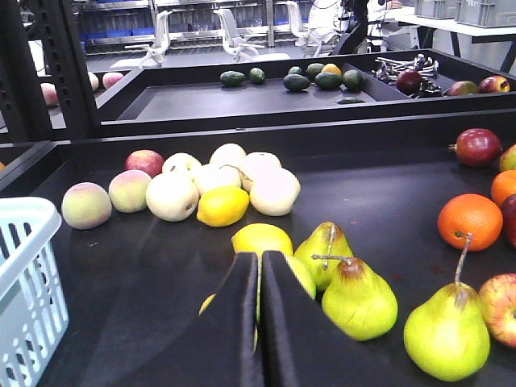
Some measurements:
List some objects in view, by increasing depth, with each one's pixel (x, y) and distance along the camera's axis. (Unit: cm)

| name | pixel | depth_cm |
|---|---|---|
| green pear | [447, 336] | 36.0 |
| white plastic basket | [34, 318] | 39.2 |
| red apple | [497, 295] | 40.2 |
| green pear | [357, 299] | 40.7 |
| green pear | [328, 238] | 47.5 |
| orange fruit | [476, 214] | 53.1 |
| orange fruit | [503, 185] | 61.6 |
| red apple | [150, 161] | 78.3 |
| red apple | [495, 83] | 110.0 |
| green avocado | [326, 81] | 141.5 |
| green avocado | [294, 81] | 141.5 |
| green avocado | [230, 78] | 154.7 |

